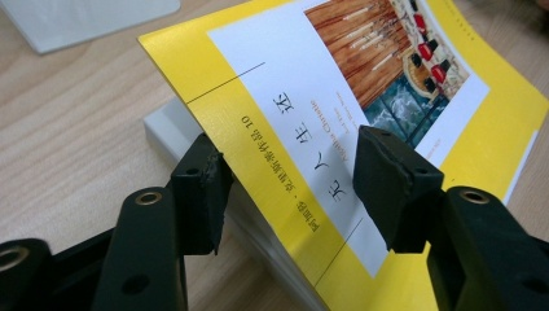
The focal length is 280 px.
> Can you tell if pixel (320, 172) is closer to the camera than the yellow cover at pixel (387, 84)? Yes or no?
yes
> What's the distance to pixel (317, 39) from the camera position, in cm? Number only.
13.7
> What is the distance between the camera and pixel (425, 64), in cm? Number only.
17.5
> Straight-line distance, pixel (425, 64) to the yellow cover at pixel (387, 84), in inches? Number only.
1.7
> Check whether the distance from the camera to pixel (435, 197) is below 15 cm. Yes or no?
yes
